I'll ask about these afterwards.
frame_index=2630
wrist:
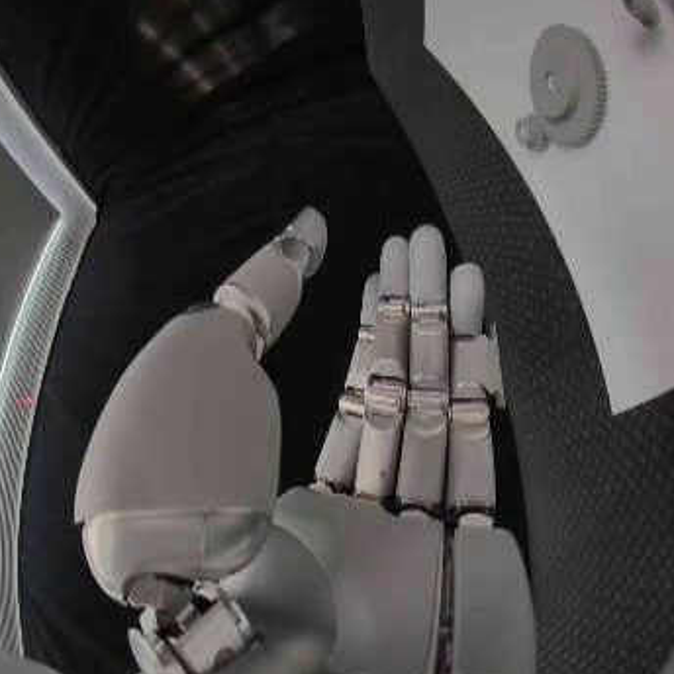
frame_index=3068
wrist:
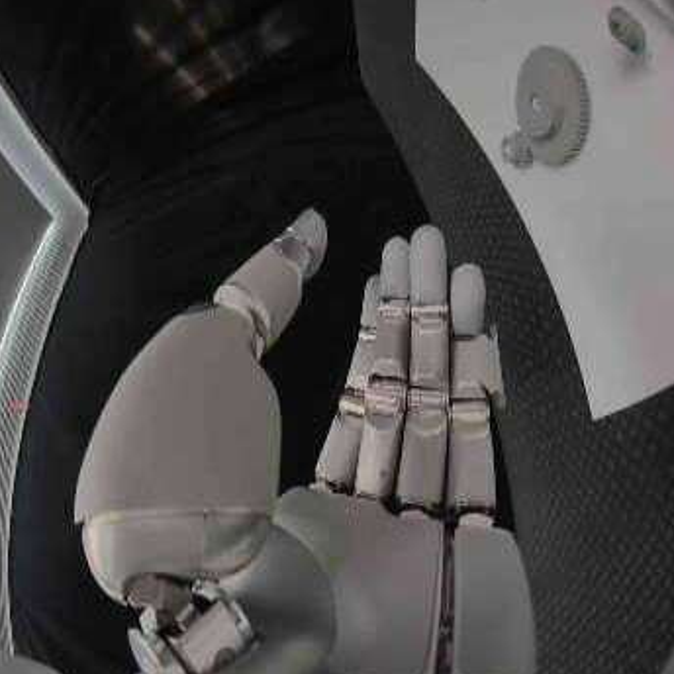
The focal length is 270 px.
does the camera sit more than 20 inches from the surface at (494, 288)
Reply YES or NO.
NO
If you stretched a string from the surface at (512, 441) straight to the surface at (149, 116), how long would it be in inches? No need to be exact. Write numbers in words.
Seventy-five inches
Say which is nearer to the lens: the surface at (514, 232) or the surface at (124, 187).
The surface at (514, 232)
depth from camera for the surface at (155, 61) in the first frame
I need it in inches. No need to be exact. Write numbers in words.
Thirty-four inches
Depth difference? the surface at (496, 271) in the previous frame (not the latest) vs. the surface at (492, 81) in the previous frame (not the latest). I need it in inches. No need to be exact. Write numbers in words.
Four inches
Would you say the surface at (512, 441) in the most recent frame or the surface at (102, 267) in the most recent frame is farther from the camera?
The surface at (102, 267) in the most recent frame
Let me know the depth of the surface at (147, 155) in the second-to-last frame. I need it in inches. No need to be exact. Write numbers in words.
Fifty-two inches
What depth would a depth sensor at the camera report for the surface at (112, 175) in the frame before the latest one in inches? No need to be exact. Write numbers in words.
Fifty-one inches
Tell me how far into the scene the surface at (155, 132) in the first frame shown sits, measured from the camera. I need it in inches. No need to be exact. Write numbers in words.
Forty-eight inches
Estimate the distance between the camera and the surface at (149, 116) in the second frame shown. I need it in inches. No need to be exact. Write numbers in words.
Forty-four inches
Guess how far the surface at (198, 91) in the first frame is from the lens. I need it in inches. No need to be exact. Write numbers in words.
Forty-four inches
